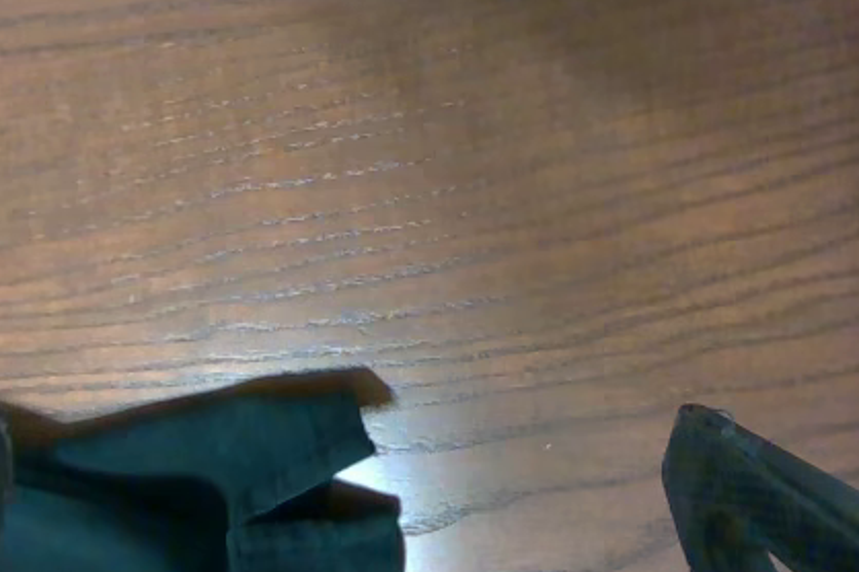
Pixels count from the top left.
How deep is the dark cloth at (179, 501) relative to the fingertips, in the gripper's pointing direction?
3.3 inches

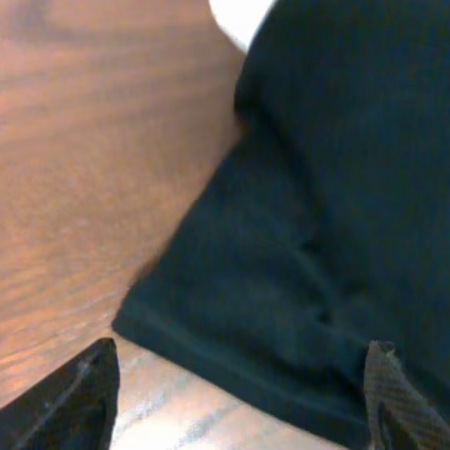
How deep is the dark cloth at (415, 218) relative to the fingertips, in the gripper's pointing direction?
4.3 inches

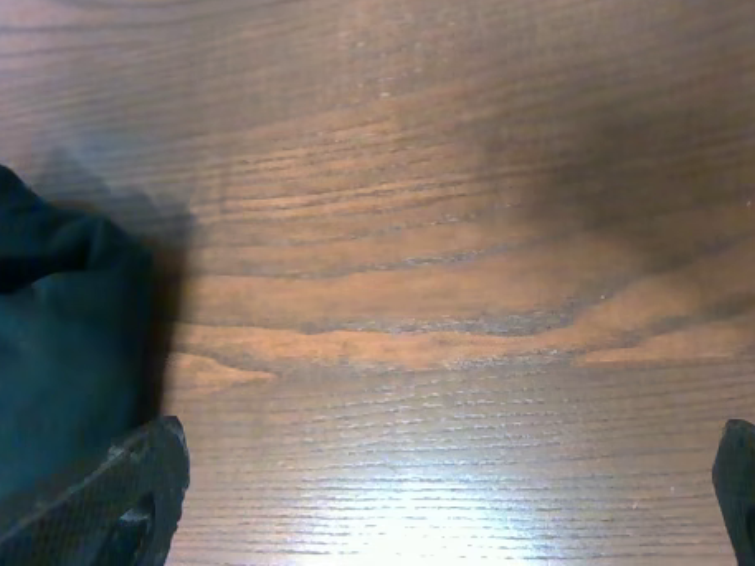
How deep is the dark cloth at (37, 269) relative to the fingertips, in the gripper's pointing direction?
6.1 inches

